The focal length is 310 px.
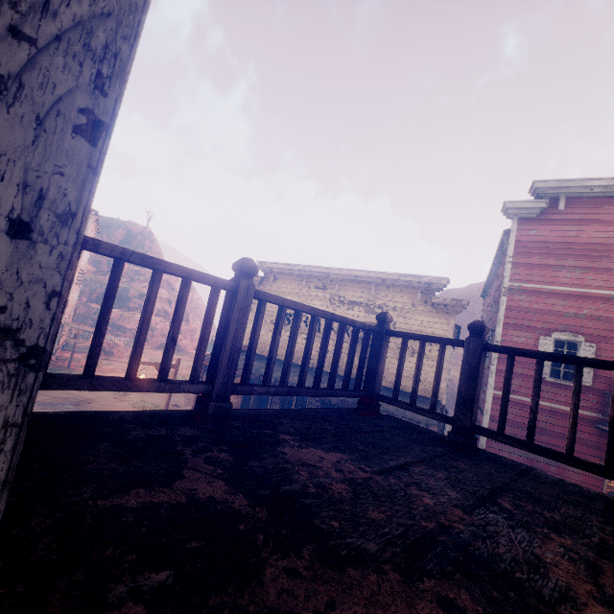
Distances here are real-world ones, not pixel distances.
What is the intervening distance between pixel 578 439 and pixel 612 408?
1078 centimetres

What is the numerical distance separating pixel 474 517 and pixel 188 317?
50.3m

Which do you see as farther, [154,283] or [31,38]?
[154,283]

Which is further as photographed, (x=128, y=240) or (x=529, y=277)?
(x=128, y=240)

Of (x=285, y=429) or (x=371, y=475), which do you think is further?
(x=285, y=429)

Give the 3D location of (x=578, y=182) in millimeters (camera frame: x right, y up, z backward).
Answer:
(9538, 4357, -10766)

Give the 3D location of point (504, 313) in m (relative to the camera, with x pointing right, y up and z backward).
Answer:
(7.23, -0.23, -11.26)

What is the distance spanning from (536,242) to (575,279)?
1782mm

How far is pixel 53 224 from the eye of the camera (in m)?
0.64

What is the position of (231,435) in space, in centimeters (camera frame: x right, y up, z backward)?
(-45, -76, -182)

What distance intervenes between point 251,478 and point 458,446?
204cm

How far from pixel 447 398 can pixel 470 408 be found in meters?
31.8

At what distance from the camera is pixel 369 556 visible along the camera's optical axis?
3.26ft

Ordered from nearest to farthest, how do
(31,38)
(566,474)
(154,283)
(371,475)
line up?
(31,38) < (371,475) < (154,283) < (566,474)

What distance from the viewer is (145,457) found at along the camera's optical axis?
4.41 ft

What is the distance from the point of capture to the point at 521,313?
11047 mm

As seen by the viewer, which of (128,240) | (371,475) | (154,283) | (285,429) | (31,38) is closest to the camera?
(31,38)

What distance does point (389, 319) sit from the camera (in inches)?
136

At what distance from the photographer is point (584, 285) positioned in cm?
1044

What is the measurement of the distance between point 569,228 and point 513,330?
4076mm

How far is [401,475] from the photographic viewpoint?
1.74 m

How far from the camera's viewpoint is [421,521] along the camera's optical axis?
1283mm

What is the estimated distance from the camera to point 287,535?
1016 mm
